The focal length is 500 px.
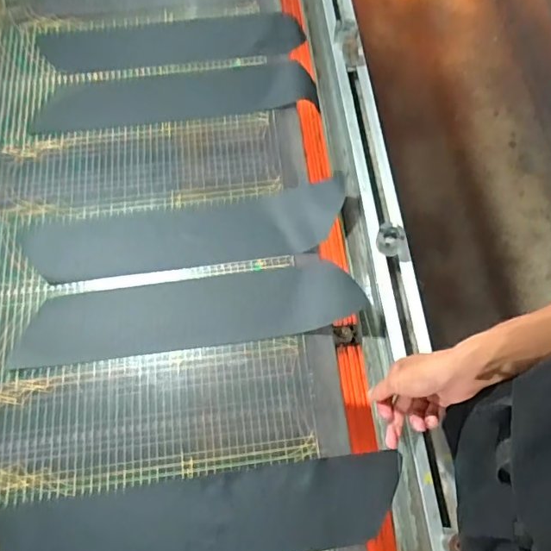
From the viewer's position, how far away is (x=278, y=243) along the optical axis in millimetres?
749

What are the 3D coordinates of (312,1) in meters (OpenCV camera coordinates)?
(0.071, -0.482, 0.943)

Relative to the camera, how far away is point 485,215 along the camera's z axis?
1.521m

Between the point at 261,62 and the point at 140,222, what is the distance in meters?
0.348

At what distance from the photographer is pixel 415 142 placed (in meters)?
1.548

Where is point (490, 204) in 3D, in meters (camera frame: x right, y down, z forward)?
(0.682, -0.220, 1.555)

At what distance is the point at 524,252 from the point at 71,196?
126.7 cm

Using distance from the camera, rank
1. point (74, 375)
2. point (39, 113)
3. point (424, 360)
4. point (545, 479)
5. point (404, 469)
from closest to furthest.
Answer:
point (545, 479)
point (424, 360)
point (404, 469)
point (74, 375)
point (39, 113)

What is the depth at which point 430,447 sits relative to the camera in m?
0.569

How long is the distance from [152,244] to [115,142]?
19.4 cm

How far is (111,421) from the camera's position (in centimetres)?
64.4

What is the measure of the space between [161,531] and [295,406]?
0.214 m

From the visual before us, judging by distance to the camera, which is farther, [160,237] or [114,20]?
[114,20]

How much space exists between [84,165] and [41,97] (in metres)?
0.184

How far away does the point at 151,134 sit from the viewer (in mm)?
854

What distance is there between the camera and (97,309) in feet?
2.353

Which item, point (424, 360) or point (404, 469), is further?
point (404, 469)

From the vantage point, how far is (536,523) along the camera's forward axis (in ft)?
1.045

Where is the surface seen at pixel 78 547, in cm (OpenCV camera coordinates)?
(-22.9, 31.8, 57.7)

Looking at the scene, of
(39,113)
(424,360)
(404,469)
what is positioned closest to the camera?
(424,360)

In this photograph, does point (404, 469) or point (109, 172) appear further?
point (109, 172)

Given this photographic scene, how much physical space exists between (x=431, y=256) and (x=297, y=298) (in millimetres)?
852

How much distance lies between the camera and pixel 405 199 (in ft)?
4.756
